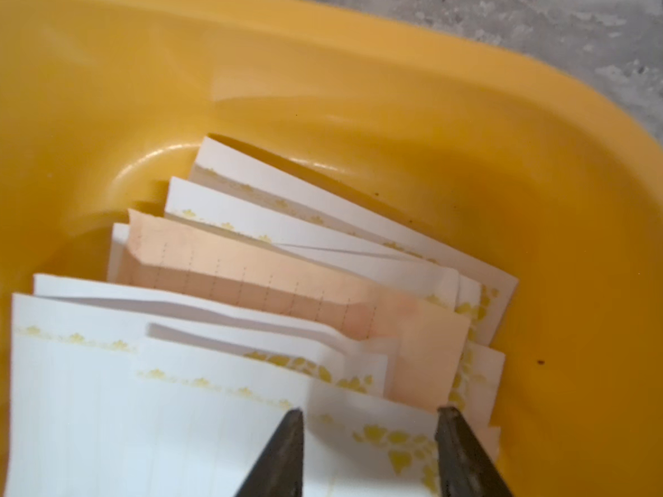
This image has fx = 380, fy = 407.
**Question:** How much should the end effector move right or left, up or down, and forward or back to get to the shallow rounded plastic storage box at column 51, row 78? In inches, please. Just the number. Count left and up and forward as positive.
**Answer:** (2.7, 3.0, 0.7)

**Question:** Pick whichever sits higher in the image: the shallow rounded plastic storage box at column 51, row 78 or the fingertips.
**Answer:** the shallow rounded plastic storage box at column 51, row 78

